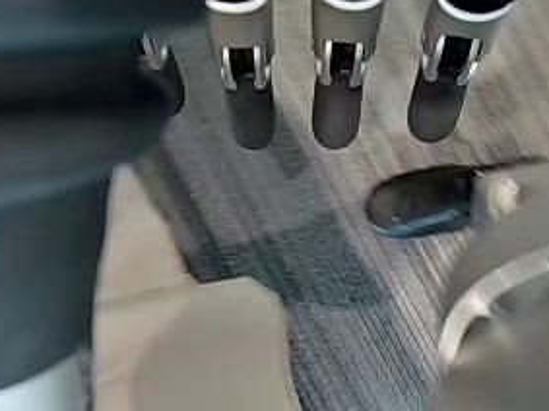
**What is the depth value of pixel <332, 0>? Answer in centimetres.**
approx. 14.6 cm

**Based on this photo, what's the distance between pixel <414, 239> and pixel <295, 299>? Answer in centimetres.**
approx. 14.4 cm

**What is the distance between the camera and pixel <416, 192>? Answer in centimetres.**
approx. 58.9 cm

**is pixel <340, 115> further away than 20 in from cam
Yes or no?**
no

